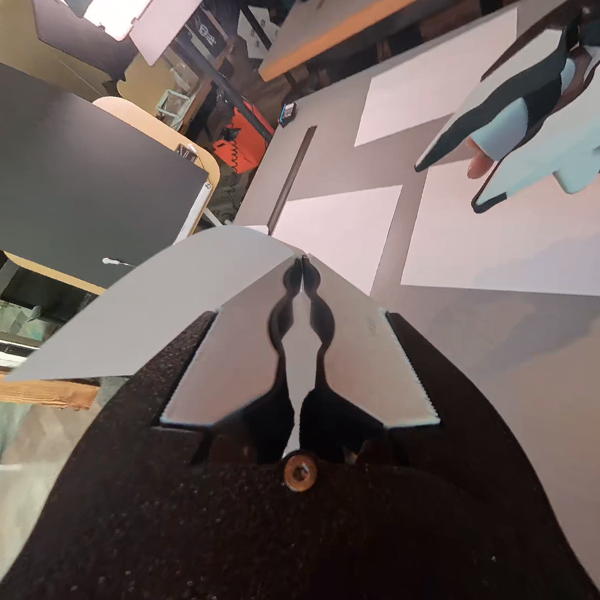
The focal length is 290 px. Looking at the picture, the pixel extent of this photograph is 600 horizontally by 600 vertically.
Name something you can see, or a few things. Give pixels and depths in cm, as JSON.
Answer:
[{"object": "grey table", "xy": [522, 347], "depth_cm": 30.8}]

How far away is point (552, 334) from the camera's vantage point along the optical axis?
29.7 cm

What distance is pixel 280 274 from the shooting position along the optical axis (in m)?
0.116

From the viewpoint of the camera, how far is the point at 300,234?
59.8 centimetres

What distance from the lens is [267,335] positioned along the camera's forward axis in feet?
0.289

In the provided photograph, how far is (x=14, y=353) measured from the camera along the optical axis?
63.95 inches

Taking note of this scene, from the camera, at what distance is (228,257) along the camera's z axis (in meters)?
0.132

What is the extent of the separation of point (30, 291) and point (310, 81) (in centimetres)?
210.6

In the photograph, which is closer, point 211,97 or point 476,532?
point 476,532

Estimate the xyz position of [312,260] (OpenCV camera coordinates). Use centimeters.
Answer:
(0.6, -1.8, 12.5)

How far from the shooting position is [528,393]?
0.957 feet

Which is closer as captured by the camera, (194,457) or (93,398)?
(194,457)

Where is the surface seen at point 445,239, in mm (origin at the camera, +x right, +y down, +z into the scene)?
(208, -88, 406)

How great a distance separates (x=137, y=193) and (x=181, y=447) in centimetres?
57.9

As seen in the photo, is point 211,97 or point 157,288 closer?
point 157,288

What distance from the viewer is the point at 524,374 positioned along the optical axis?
0.981ft

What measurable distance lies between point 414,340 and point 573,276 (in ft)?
1.114

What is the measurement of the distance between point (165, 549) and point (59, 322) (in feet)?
7.584
